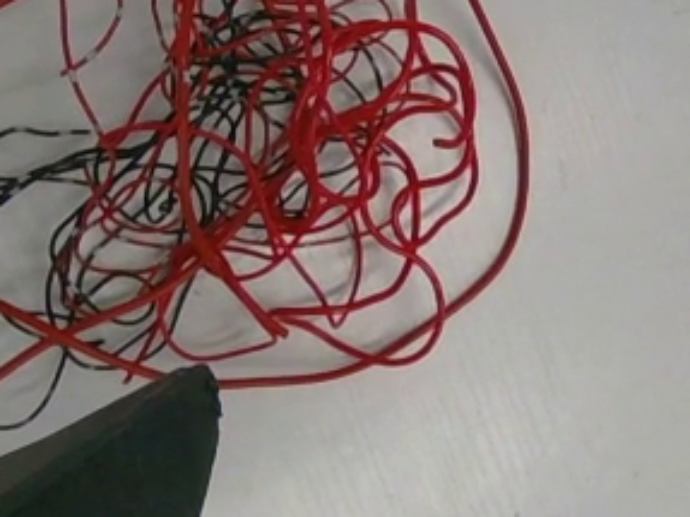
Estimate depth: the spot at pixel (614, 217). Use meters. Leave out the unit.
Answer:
0.360
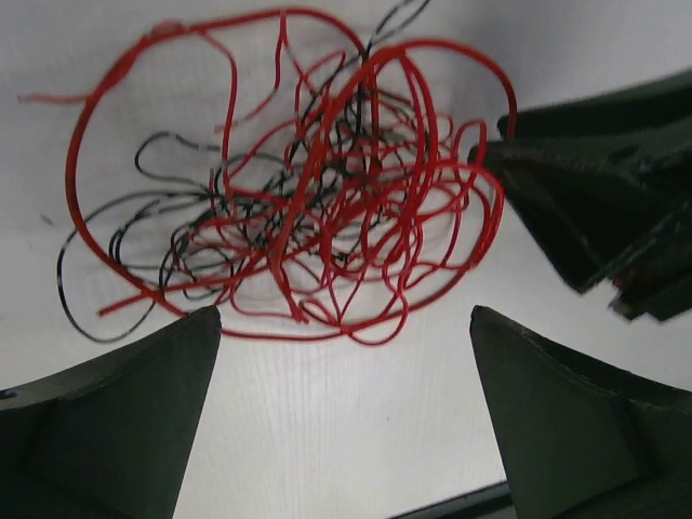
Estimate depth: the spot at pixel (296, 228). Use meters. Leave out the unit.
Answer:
0.197
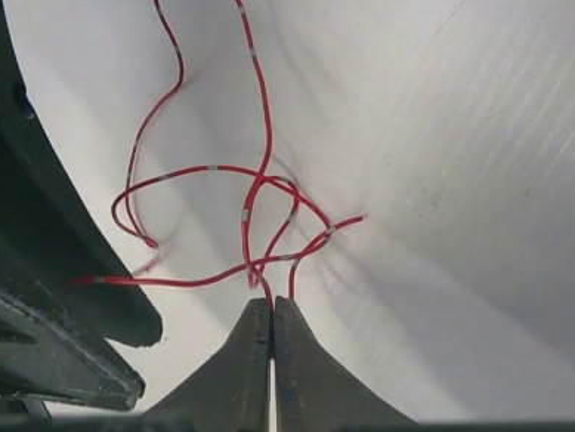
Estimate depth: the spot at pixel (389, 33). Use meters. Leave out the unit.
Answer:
0.162
